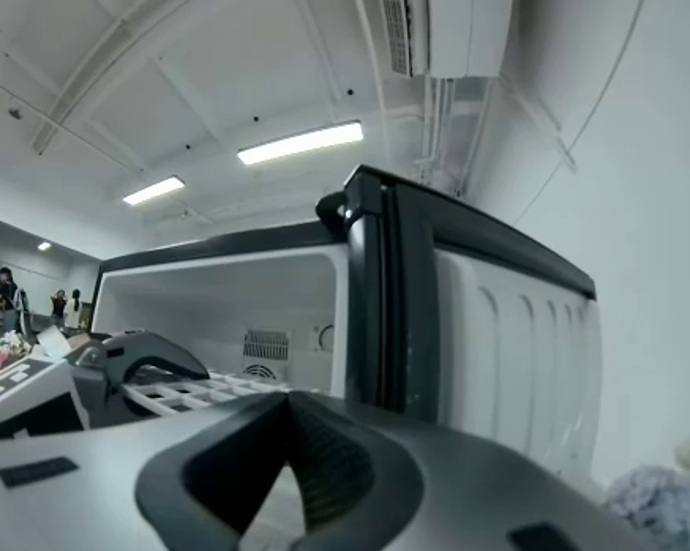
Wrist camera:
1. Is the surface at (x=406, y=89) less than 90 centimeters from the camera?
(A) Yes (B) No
(B)
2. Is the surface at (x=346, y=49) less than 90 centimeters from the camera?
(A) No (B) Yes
(A)
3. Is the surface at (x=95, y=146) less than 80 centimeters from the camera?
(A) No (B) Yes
(A)
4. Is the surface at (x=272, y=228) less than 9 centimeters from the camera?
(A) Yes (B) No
(B)
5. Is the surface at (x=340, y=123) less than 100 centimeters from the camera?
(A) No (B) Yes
(A)
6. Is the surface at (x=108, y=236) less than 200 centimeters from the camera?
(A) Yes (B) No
(B)
